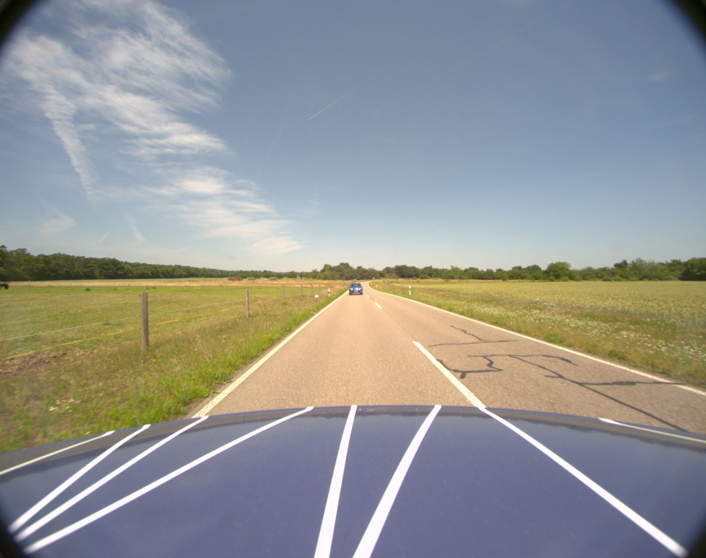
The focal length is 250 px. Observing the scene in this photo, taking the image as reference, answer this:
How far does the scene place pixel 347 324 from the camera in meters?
9.53

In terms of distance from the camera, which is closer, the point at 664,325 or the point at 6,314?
the point at 664,325

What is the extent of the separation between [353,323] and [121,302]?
19.5m

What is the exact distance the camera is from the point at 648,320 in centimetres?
1036

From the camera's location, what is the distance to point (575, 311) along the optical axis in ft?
45.0

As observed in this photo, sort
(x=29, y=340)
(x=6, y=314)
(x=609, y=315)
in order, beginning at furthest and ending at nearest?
1. (x=6, y=314)
2. (x=609, y=315)
3. (x=29, y=340)

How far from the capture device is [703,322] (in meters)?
8.86

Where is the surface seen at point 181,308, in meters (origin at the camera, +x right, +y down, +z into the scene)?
(-10.74, 1.68, 15.37)

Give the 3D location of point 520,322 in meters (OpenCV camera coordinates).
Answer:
(6.28, 1.54, 9.36)

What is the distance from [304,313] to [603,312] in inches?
587

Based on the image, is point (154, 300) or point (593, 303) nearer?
point (593, 303)

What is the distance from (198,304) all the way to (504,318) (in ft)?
62.4

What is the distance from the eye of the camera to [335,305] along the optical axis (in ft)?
59.2

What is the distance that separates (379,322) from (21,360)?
31.4 ft

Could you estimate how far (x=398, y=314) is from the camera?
12339 mm

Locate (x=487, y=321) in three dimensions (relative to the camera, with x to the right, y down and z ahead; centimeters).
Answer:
(500, 148, 930)

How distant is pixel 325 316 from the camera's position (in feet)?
40.1

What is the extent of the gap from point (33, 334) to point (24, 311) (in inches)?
458

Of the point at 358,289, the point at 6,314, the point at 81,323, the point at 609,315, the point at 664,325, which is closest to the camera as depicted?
the point at 664,325

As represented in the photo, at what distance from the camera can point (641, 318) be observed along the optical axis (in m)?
10.6

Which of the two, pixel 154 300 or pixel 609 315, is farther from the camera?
pixel 154 300

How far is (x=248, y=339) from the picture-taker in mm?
6875

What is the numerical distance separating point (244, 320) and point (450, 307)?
10.3 metres
